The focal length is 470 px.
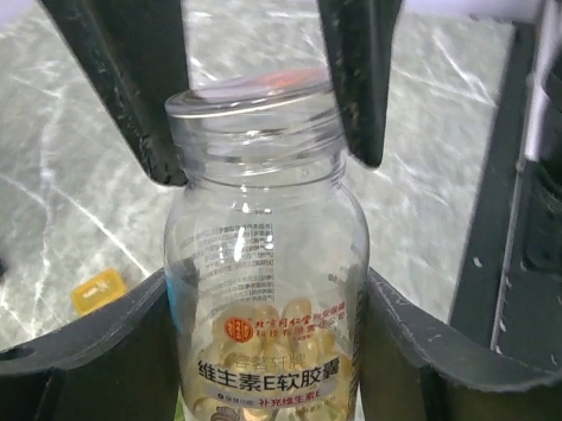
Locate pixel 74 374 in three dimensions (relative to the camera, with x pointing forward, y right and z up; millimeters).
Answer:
(68, -30, -24)

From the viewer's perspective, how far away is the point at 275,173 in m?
0.093

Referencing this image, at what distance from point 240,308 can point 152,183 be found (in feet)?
1.315

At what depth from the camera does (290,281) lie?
10.0 cm

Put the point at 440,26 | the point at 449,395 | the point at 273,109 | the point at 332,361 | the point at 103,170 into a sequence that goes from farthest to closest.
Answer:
the point at 440,26 > the point at 103,170 > the point at 332,361 > the point at 273,109 > the point at 449,395

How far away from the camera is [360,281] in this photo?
0.370 ft

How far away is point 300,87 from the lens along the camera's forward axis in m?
0.092

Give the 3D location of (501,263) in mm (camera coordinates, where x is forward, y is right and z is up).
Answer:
(378, 183, -44)

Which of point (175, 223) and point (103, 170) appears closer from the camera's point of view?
point (175, 223)

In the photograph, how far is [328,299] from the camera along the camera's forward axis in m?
0.104

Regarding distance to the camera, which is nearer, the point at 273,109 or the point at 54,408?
the point at 54,408

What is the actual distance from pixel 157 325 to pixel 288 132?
55mm

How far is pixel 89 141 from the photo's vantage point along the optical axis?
0.531 metres

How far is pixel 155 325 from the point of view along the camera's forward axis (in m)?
0.106

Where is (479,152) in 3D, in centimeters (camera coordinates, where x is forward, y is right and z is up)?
(44.4, 19.2, 5.6)

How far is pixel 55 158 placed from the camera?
1.714 ft

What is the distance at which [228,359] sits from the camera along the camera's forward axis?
104 mm

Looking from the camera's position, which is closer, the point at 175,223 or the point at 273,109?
the point at 273,109

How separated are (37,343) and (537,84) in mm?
536

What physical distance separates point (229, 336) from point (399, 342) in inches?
1.48

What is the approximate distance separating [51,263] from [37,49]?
1.227 ft

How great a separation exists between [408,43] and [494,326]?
358mm

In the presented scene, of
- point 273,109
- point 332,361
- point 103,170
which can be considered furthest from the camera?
point 103,170
